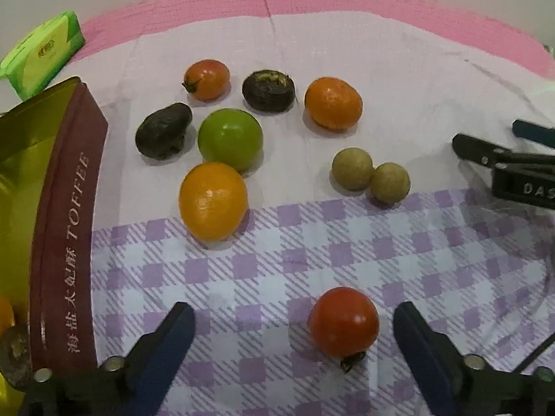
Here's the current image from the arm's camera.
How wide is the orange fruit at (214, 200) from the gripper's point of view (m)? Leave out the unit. 0.034
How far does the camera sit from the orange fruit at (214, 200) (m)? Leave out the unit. 0.125
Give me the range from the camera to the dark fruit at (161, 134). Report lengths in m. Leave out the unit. 0.147
